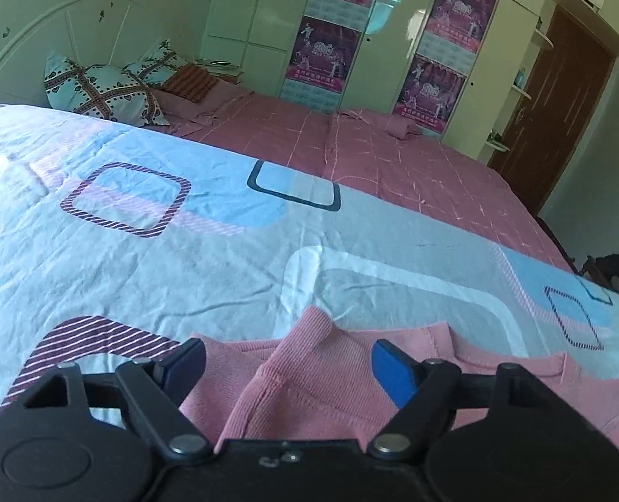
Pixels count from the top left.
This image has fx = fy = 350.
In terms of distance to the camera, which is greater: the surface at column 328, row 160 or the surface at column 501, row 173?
surface at column 501, row 173

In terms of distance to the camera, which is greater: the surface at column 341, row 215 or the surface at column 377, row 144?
surface at column 377, row 144

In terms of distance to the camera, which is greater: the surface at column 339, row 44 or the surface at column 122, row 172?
surface at column 339, row 44

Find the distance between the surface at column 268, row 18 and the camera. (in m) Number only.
1.84

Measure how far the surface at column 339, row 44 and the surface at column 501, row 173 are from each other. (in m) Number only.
1.88

